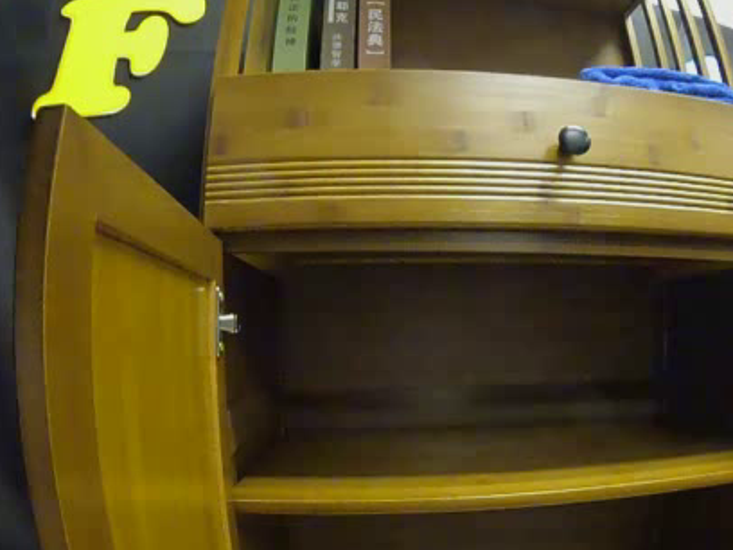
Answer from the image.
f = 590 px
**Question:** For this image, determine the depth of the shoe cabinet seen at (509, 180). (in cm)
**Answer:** 43 cm

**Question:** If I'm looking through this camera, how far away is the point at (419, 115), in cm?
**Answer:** 45 cm

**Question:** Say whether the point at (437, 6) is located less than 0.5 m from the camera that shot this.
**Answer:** no

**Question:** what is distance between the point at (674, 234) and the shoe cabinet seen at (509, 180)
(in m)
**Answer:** 0.15 m

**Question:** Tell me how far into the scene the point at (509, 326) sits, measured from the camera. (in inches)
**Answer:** 30 in

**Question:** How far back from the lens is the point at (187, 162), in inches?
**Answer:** 35 in

